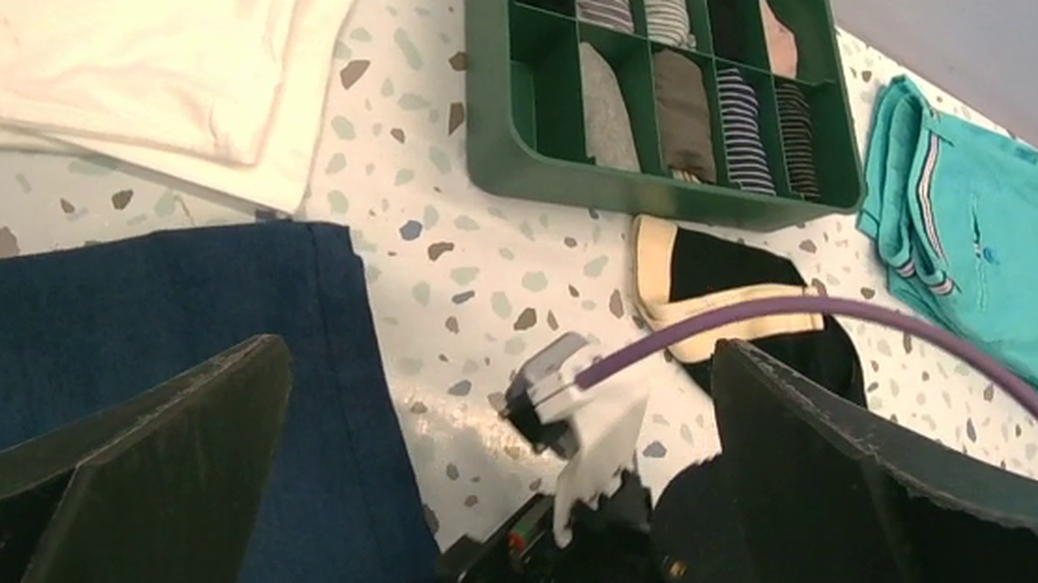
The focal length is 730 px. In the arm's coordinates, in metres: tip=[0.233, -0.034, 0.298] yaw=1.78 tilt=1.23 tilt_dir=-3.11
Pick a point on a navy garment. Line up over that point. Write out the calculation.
Navy garment: pixel (47, 339)
Going straight down, the gripper lands at: (284, 439)
Offset right in the image ≈ -0.114 m
Offset up in the image ≈ 0.041 m
Image right, in the arm's axes = (cos(yaw), sin(yaw)) = (cos(1.78), sin(1.78)) = (-0.208, 0.978)
Image up, in the arm's axes = (-sin(yaw), cos(yaw)) = (-0.978, -0.208)
Move = offset right * image right + offset up * image up = -0.114 * (-0.208, 0.978) + 0.041 * (-0.978, -0.208) = (-0.016, -0.120) m
Target = tip + move = (0.233, -0.034) + (-0.016, -0.120) = (0.217, -0.154) m
Distance to move = sqrt((-0.016)^2 + (-0.120)^2) = 0.121 m
Lined up before moving (within 0.02 m)? 0.121 >= 0.02, so no
